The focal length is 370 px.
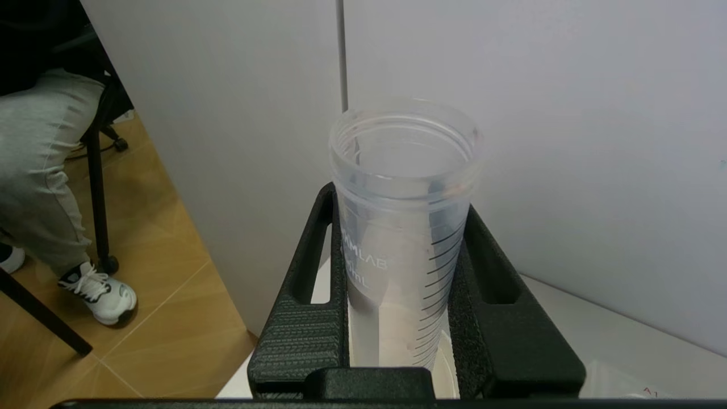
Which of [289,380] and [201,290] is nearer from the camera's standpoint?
[289,380]

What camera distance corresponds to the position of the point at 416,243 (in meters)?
0.09

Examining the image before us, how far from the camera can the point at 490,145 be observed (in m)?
0.28

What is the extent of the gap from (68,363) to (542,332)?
144.6cm

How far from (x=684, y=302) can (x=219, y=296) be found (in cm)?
121.9

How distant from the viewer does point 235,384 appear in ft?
0.92

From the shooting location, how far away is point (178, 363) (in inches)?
42.23

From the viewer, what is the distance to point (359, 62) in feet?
0.98

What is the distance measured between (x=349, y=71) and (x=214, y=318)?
1087mm

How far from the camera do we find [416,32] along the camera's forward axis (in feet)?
0.84

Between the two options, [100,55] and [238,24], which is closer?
[238,24]

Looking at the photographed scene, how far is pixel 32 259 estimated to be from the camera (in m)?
1.41

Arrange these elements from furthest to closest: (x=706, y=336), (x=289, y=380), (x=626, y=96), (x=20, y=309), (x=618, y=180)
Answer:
1. (x=20, y=309)
2. (x=706, y=336)
3. (x=618, y=180)
4. (x=626, y=96)
5. (x=289, y=380)

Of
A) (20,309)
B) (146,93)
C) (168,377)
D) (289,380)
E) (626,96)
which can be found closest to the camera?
(289,380)

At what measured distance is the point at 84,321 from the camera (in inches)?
46.90

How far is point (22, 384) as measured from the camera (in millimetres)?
1058

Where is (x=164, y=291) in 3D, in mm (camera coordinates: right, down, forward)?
(-671, 307, 1253)

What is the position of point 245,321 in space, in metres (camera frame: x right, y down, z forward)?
(-0.344, 0.357, 1.093)

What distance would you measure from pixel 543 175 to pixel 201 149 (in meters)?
0.48

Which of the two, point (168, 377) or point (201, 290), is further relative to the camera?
point (201, 290)

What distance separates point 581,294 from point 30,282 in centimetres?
174.1

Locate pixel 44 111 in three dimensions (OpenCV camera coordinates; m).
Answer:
(-0.798, -0.230, 0.918)

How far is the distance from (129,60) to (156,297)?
97.4 cm
